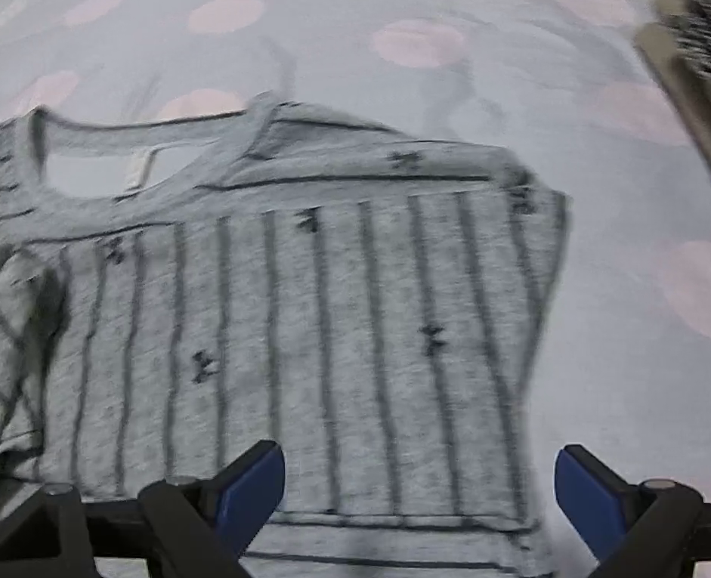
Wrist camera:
**Between the spot at (325, 329) and the spot at (524, 60), how much farther out is the latter?**
10.3 cm

**What's the camera's distance to the spot at (651, 344)?**
27.3 cm

**Estimate the distance between the camera and the spot at (313, 276).**
30.1 cm

**Need depth of the spot at (384, 419) from the camera.**
25.7 cm

